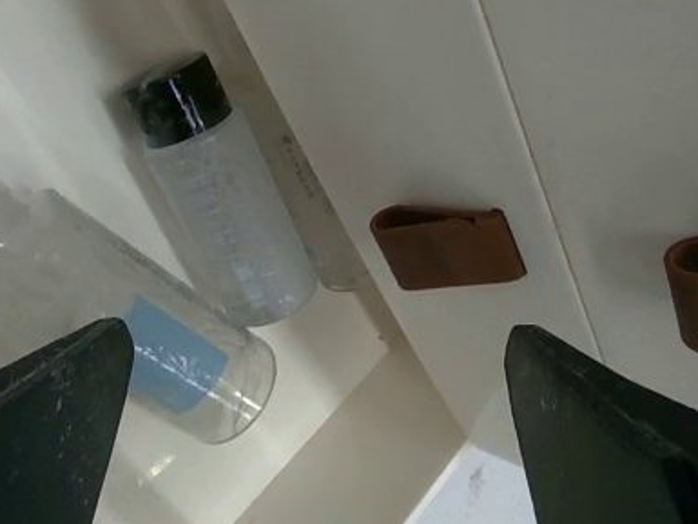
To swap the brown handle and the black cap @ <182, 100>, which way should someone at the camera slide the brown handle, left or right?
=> left
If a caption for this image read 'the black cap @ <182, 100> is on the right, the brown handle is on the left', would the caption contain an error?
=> yes
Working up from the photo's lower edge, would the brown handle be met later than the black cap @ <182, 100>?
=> no
